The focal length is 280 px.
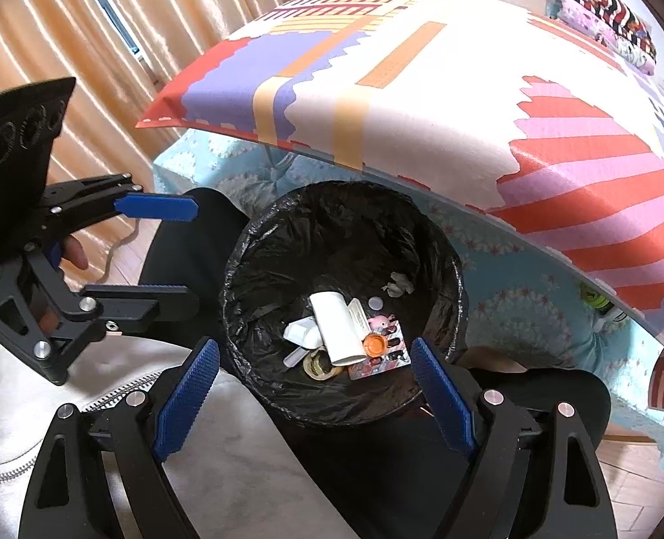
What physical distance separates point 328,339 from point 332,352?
0.019 meters

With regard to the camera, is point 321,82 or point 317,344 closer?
point 321,82

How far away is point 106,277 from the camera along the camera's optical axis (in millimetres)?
1105

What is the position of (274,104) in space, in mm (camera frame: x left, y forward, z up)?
(48, 205, 140)

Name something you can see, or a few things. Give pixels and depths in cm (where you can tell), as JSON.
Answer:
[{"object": "tape ring", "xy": [317, 365]}, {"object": "crumpled scrap", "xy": [395, 283], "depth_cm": 38.6}, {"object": "blister pack", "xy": [396, 352], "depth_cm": 33.2}, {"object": "white roll", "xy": [336, 331], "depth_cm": 34.4}]

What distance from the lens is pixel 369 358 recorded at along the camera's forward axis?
347 mm

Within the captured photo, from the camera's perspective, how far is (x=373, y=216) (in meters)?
0.257

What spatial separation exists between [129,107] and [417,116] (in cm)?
138.4

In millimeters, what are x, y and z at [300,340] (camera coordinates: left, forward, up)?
(39, 351, -91)

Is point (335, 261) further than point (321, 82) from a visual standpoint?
Yes

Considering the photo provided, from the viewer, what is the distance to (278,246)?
0.310 metres

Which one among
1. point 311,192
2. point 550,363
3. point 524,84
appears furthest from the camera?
point 550,363

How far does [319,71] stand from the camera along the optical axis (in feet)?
0.667

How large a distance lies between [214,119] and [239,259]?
0.160 metres

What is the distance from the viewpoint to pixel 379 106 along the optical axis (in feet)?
0.556

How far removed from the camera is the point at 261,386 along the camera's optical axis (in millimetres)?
240

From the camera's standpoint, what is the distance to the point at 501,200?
0.157m

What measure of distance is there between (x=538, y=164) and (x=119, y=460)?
0.227m
